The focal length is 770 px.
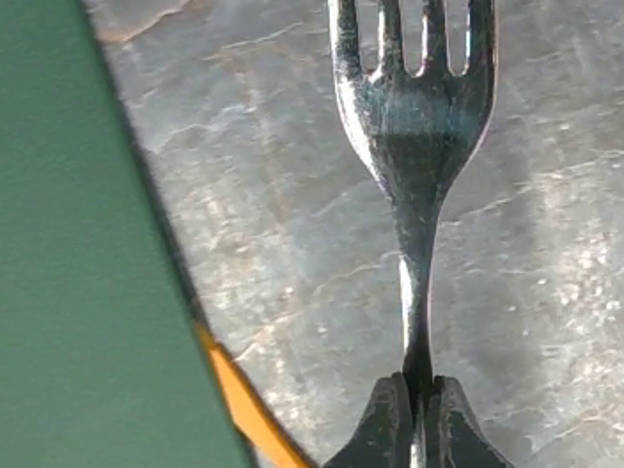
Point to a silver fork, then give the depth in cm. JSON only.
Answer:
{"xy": [405, 82], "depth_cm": 13.8}

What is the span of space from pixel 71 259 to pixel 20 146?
0.033 metres

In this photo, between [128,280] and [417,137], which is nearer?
[417,137]

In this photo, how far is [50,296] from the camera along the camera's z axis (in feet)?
0.762

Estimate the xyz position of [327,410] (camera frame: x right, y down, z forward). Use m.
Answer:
(0.005, 0.053, 0.227)

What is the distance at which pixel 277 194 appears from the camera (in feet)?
0.692

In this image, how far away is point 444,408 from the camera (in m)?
0.118

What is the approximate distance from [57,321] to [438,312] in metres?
0.111

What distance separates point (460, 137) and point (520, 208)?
73 millimetres

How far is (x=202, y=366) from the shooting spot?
0.229 meters

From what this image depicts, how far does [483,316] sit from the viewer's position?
8.25 inches

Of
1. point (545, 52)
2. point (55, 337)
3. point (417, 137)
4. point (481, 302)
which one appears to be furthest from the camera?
point (55, 337)

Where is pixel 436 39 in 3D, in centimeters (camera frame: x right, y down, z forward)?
(2.3, -3.4, 13.8)

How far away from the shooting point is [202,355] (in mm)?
227

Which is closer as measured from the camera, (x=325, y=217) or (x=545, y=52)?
(x=545, y=52)

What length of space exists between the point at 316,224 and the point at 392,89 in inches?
3.10

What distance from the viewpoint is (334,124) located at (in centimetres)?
20.3

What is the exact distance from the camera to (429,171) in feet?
0.438
